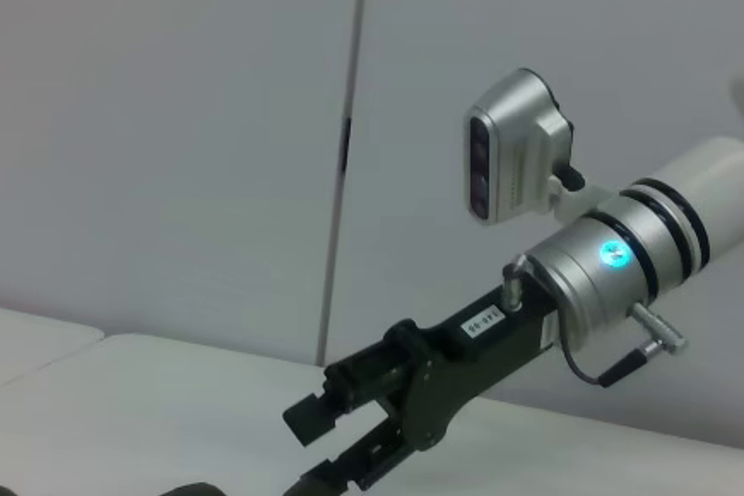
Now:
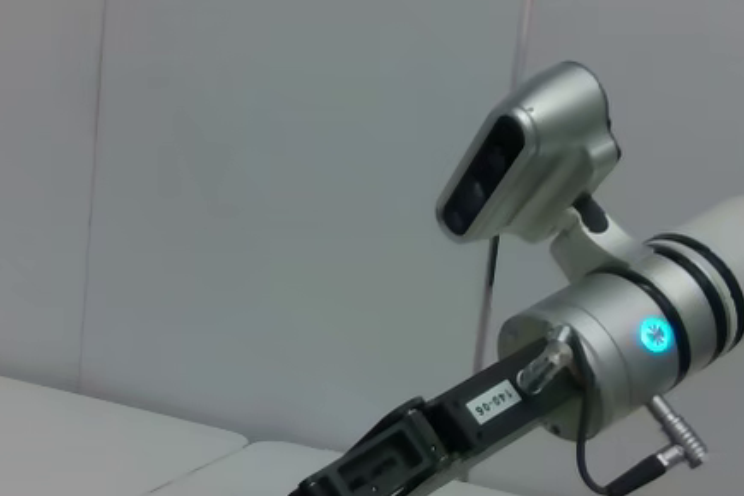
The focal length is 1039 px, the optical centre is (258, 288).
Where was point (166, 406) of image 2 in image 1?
[18, 302]
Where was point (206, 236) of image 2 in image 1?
[53, 124]
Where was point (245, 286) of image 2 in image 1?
[96, 176]
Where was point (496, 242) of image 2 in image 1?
[349, 127]
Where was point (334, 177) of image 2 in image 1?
[185, 60]
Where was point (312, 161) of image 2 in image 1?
[162, 44]
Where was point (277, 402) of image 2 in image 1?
[133, 296]
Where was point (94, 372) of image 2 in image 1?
out of view
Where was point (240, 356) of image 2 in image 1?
[93, 249]
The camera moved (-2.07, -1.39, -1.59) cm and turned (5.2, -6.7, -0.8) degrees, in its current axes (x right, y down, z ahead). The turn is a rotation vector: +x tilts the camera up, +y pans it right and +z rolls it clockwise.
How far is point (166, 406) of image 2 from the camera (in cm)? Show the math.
Same point in image 1: (18, 302)
Lens distortion: small
Corrected for the turn = (18, 302) rotated by (-5.2, 6.7, 0.8) degrees = (142, 393)
Shift in x = 142 − 166 = -24 px
Pixels from centre = 142 − 258 = -116 px
Depth = (focal length × move right − pixels from centre × move ahead) / shift = (1039 × (-2.07) − (-116) × (-1.59)) / (-24) = (-2150.73 − 184.44) / (-24) = -2335.17 / (-24) = 97.3 cm
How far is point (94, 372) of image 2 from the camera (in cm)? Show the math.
Same point in image 1: out of view, so can't triangulate
Depth ≈ 99.9 cm
